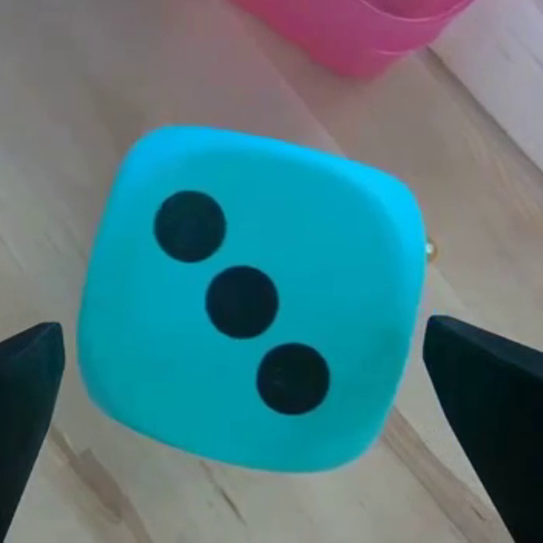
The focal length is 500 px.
Question: Where the pink tray located at column 357, row 26 is the reference, is the teal die located at column 250, row 301 right or left of it in the photo?
[A] left [B] right
Answer: A

Question: Judging by the image, which way, down or up, should the pink tray located at column 357, row 26 go to reach the teal die located at column 250, row 301?
[A] up [B] down
Answer: B

Question: width of the teal die located at column 250, row 301 more than 4 cm?
[A] Yes [B] No
Answer: A

